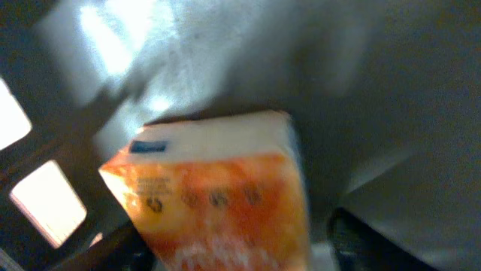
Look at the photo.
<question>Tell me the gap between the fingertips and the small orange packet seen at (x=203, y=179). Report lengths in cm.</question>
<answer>Roughly 4.1 cm.</answer>
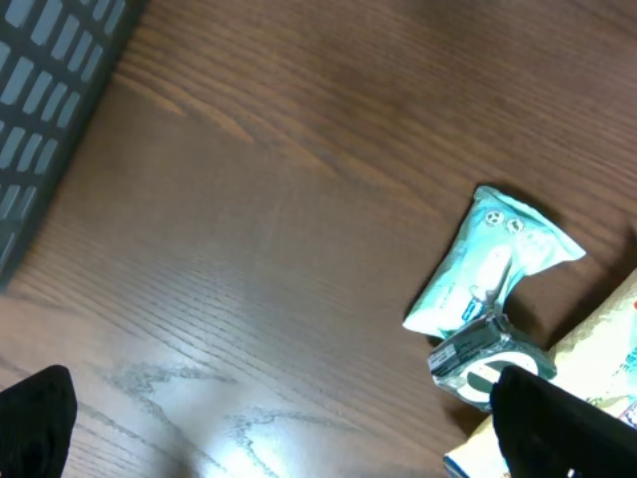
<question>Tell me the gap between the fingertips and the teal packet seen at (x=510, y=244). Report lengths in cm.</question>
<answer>Roughly 27.5 cm.</answer>
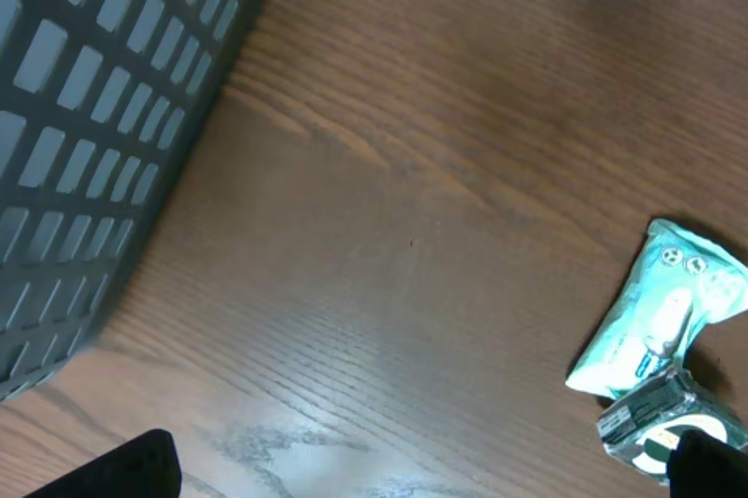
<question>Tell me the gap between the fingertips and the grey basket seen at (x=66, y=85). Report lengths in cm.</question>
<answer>Roughly 20.7 cm.</answer>
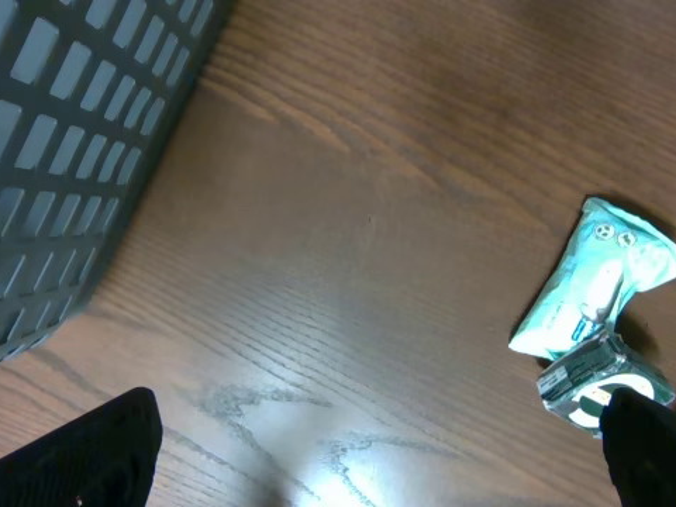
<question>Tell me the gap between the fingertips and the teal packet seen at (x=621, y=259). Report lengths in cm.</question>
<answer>Roughly 27.5 cm.</answer>
